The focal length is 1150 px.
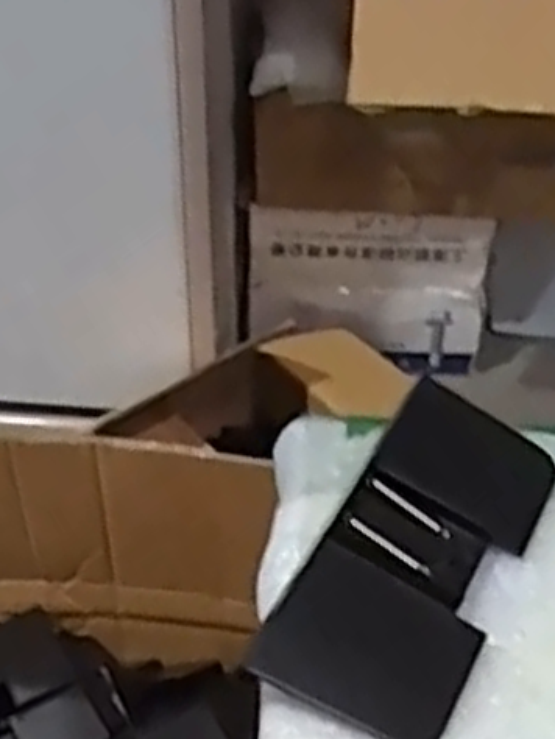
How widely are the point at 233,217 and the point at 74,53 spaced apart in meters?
0.310

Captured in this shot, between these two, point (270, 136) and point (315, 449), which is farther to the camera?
point (270, 136)

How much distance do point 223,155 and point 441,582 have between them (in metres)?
1.088

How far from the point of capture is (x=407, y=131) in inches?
55.95

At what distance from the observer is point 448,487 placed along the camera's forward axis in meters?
0.469

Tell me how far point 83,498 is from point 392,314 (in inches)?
30.13

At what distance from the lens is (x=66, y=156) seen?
142.3 centimetres

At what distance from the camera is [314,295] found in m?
1.703

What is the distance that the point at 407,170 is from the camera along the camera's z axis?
1.490m

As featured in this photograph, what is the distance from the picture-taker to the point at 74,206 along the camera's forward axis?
1476 millimetres

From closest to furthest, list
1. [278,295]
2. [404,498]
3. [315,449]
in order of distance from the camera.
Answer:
[404,498] < [315,449] < [278,295]

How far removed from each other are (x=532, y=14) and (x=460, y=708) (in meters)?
0.959

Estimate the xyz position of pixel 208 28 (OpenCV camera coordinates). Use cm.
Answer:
(-7.9, -38.6, 130.3)

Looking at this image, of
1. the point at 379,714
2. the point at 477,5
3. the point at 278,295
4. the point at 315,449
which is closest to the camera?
the point at 379,714

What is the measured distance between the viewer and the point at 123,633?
3.798 ft

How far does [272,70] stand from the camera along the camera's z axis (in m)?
1.426

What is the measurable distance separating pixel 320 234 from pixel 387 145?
202mm

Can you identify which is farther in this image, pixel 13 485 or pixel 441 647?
pixel 13 485

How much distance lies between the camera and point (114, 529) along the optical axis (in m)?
1.077

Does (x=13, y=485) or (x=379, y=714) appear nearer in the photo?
(x=379, y=714)

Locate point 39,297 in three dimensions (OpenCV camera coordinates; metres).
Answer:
(-0.322, -0.098, 1.560)

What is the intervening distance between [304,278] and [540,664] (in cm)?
127.7

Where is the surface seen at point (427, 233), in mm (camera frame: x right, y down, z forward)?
(209, -189, 1598)
